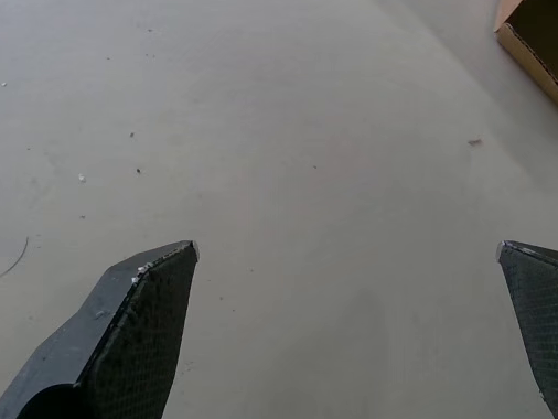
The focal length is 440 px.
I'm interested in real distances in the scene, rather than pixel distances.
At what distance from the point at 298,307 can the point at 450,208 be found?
0.061m

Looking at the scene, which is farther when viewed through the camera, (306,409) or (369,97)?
(369,97)

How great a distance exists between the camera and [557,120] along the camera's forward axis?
16.4cm

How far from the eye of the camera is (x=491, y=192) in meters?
0.144

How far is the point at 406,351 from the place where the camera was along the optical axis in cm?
11.4

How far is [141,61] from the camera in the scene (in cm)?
14.7

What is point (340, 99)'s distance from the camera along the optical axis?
0.152 metres

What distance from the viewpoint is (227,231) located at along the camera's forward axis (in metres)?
0.123

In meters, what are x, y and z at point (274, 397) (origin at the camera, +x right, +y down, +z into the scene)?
(-0.001, 0.044, 0.101)

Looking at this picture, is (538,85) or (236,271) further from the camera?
(538,85)

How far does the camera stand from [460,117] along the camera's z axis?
15.8 cm

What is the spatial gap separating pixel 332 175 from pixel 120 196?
0.205 ft

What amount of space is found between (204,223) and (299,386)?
5.0cm

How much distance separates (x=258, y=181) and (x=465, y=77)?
0.316 feet

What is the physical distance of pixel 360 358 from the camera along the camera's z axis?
112 mm

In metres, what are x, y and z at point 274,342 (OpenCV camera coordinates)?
(-0.001, 0.033, 0.108)

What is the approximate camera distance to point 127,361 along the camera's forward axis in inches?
2.61

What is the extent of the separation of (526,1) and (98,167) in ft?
0.590

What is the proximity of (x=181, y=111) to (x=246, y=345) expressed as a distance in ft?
0.250

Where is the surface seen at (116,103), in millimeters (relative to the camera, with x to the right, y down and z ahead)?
(-50, -33, 139)
